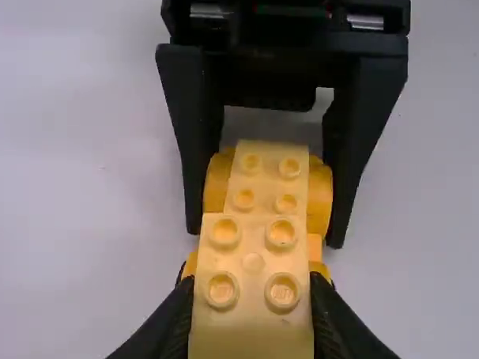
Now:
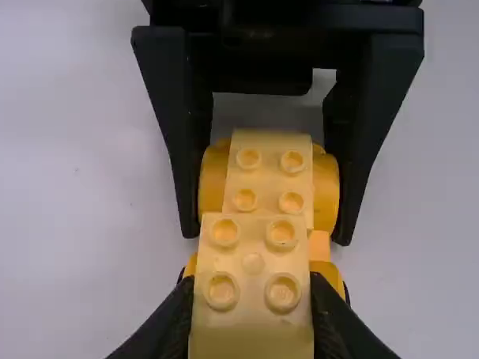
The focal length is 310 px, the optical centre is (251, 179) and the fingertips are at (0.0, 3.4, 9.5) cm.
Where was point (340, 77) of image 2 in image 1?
[336, 95]
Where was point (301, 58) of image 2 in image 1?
[301, 77]
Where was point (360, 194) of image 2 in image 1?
[350, 200]
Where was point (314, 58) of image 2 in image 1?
[311, 77]
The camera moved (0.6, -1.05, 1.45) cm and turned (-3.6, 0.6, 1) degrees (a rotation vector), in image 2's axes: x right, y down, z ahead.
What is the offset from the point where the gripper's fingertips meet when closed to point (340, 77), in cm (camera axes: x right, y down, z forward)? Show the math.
Match in image 1: (336, 95)
Lens distortion: small
Without the rotation = (336, 95) rotated by (3.6, -0.6, -1) degrees = (332, 72)
Parallax in x = 332 - 340 = -8 px, too small to triangulate
Depth by eye ≈ 13.3 cm
Right of the camera = (x - centre x) × depth / focal length = (340 - 251) × 13.3 / 310 = 3.8 cm
Down from the camera = (y - centre y) × depth / focal length = (77 - 179) × 13.3 / 310 = -4.4 cm
Offset = (right, down, depth) - fingertips = (3.8, -4.4, 13.3) - (0.0, 3.4, 9.5) = (3.8, -7.8, 3.8) cm
Between the fingers? no
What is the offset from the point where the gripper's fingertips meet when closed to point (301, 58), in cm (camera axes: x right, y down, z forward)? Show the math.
Match in image 1: (301, 77)
Lens distortion: small
Without the rotation = (301, 77) rotated by (3.6, -0.6, -1) degrees = (297, 54)
Parallax in x = 297 - 301 = -4 px, too small to triangulate
Depth by eye ≈ 12.7 cm
Right of the camera = (x - centre x) × depth / focal length = (301 - 251) × 12.7 / 310 = 2.0 cm
Down from the camera = (y - centre y) × depth / focal length = (58 - 179) × 12.7 / 310 = -5.0 cm
Offset = (right, down, depth) - fingertips = (2.0, -5.0, 12.7) - (0.0, 3.4, 9.5) = (2.0, -8.4, 3.2) cm
Between the fingers? no
